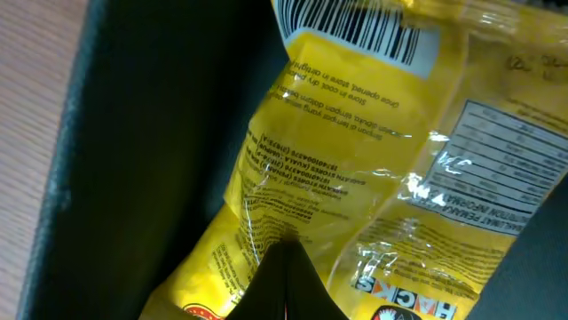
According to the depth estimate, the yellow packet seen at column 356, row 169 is 7.8 centimeters from the camera.
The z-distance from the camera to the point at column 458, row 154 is 7.8 centimeters.
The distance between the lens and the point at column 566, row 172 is 7.8 centimeters.
